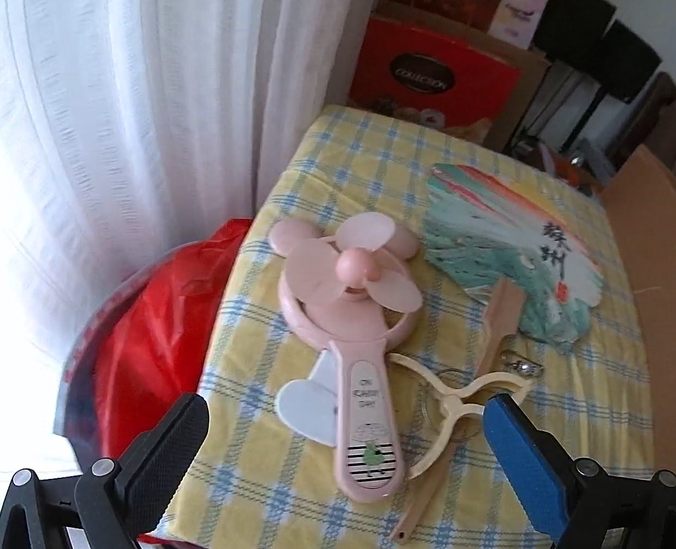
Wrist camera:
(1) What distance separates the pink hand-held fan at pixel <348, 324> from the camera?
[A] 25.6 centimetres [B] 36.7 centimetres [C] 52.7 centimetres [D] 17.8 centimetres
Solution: D
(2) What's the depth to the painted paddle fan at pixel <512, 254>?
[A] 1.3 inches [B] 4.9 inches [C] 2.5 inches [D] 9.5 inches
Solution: D
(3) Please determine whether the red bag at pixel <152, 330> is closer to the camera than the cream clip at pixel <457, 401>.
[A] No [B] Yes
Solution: A
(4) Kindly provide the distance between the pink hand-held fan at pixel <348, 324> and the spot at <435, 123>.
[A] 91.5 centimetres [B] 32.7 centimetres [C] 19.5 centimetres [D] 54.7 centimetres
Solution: D
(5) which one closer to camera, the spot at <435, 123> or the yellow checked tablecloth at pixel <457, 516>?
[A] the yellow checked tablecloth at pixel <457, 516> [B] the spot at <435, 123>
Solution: A
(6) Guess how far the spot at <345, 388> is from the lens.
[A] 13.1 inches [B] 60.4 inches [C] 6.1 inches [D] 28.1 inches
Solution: C
